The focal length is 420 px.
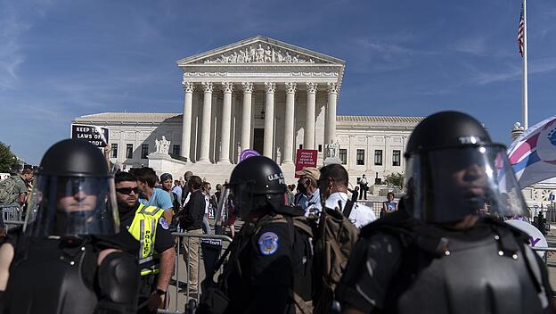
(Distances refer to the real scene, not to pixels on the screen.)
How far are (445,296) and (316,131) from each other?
48295mm

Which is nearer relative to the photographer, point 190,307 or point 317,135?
point 190,307

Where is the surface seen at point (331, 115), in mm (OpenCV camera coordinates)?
(5636, -4405, 44906)

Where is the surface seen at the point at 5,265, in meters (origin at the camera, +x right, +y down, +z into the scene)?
(-1.30, 0.52, 2.02)

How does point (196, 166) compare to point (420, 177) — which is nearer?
point (420, 177)

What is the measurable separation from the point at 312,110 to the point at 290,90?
308 centimetres

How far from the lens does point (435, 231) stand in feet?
5.45

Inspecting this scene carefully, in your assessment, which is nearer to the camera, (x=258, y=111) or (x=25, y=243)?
(x=25, y=243)

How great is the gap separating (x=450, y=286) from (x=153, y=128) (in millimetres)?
53967

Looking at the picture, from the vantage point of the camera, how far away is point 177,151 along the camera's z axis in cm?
5169

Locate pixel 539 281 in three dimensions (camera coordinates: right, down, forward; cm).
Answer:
(104, 49, 168)

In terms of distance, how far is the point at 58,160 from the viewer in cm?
208

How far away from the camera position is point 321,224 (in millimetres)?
2871

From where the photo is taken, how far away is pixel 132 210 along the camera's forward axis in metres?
3.65

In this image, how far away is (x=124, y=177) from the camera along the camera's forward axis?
3.69m

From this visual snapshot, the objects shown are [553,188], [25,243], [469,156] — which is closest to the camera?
[469,156]

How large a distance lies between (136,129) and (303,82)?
22537mm

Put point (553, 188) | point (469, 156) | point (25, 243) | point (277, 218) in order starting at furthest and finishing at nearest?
point (553, 188) > point (277, 218) > point (25, 243) > point (469, 156)

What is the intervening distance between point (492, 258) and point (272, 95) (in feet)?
144

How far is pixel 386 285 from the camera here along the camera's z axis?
161 centimetres

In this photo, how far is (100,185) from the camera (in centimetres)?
213

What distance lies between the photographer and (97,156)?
219cm

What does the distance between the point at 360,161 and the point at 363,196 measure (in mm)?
19143
